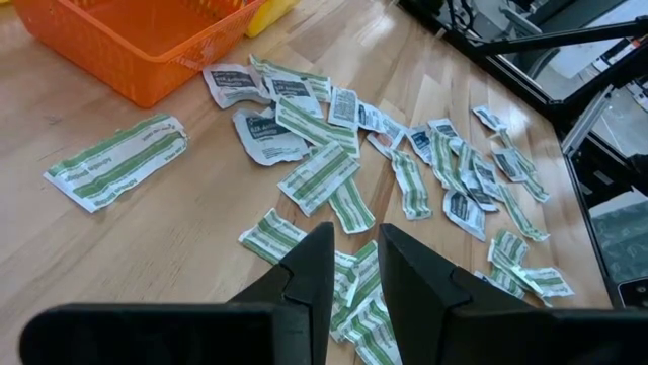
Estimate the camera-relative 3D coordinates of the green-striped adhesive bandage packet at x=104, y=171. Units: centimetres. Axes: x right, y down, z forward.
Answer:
(-13.4, -0.8, 19.7)
